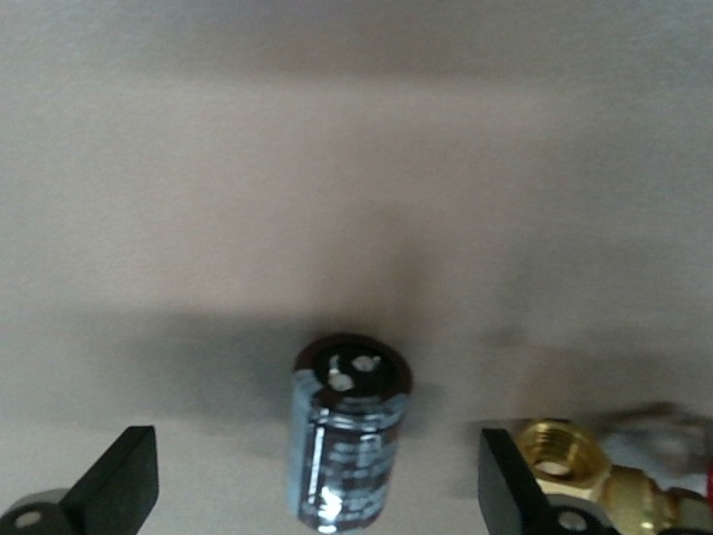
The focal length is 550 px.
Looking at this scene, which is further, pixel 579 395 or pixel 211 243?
pixel 579 395

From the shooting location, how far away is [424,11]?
0.112 meters

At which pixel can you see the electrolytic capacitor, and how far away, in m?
(350, 432), 0.131 m

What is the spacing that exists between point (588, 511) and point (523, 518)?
0.046 ft

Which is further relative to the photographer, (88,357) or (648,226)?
(88,357)

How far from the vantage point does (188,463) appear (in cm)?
17.7

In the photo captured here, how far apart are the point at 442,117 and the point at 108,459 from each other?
112mm

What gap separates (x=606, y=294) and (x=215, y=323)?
0.105 meters

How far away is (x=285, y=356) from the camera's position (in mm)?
156

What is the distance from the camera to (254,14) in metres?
0.113

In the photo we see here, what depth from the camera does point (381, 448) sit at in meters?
0.136

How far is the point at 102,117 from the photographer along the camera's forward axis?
0.406ft

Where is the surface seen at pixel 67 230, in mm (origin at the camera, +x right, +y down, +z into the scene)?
(-74, -9, 138)

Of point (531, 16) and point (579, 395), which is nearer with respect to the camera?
point (531, 16)

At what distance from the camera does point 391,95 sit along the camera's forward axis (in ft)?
0.396

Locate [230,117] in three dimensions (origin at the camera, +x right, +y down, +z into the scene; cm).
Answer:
(-2.9, -3.4, 12.4)

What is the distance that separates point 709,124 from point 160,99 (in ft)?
0.408

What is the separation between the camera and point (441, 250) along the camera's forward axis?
0.139 m
